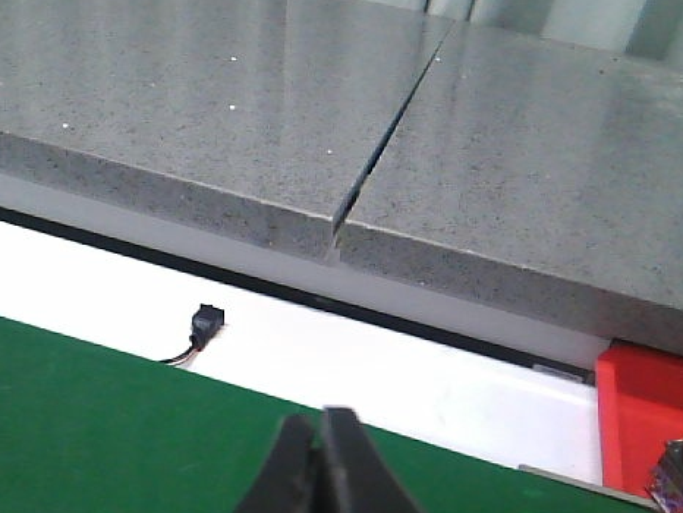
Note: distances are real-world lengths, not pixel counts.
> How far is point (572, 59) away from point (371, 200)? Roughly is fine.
53 cm
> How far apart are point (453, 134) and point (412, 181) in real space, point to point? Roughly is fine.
12 cm
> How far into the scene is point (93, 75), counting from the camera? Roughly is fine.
70 cm
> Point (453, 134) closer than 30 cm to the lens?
no
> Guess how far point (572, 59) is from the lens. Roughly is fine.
97 cm
